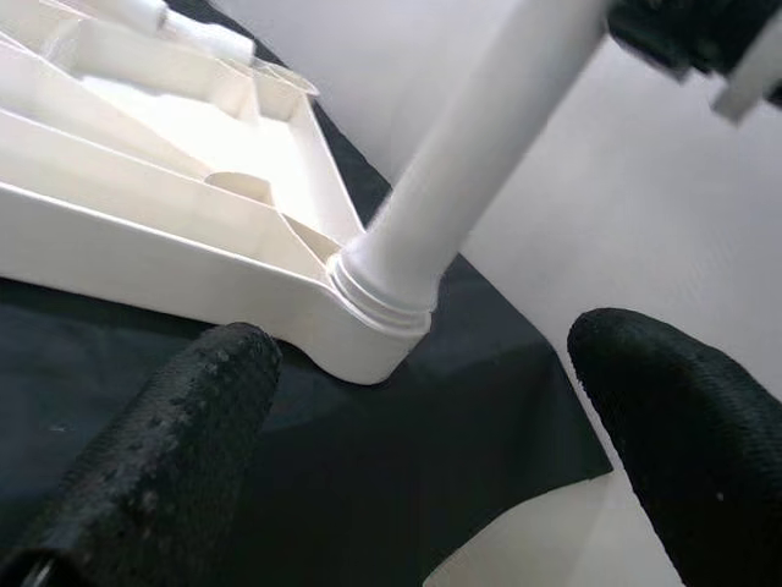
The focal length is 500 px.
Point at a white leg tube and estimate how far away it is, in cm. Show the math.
Location: (389, 269)
Opposite edges: (438, 121), (510, 174)
Size in pixels = √((510 − 438)² + (174 − 121)²) = 89 px
Real size ≈ 3.7 cm
Depth = focal length × real size ÷ size in pixels = 500 × 3.7 ÷ 89 = 20.8 cm
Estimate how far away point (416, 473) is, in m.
0.262
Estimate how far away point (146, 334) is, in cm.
18.3
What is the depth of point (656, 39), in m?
0.168
